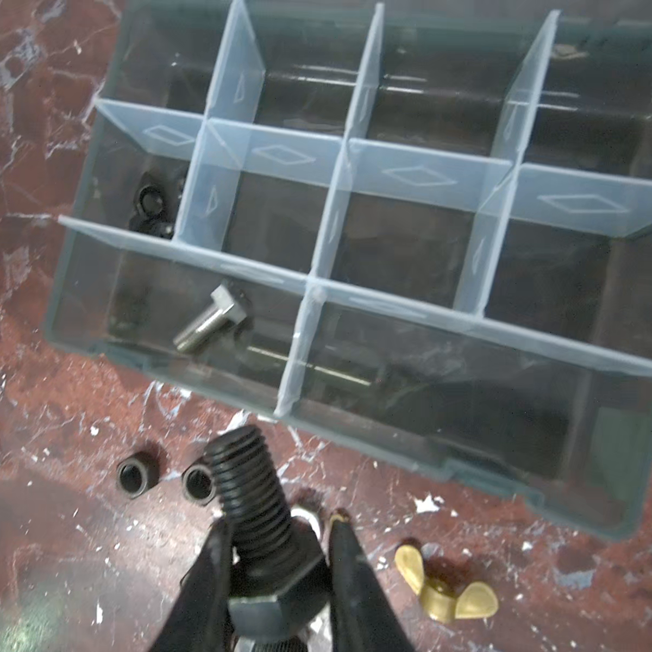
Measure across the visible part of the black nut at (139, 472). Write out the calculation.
Physical span ≈ 2.9 cm
Edges: (118, 487), (157, 461)
Apparent span = √((157 − 118)² + (487 − 461)²) = 47 px
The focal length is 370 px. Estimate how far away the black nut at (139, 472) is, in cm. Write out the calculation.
Distance from the camera = focal length × physical span / apparent span = 370 × 2.9 / 47 = 22.8 cm
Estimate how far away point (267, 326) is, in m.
0.232
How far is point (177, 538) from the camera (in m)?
0.238
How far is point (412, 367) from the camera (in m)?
0.211
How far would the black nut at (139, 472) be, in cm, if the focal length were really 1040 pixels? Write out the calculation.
Distance from the camera = focal length × physical span / apparent span = 1040 × 2.9 / 47 = 64.2 cm
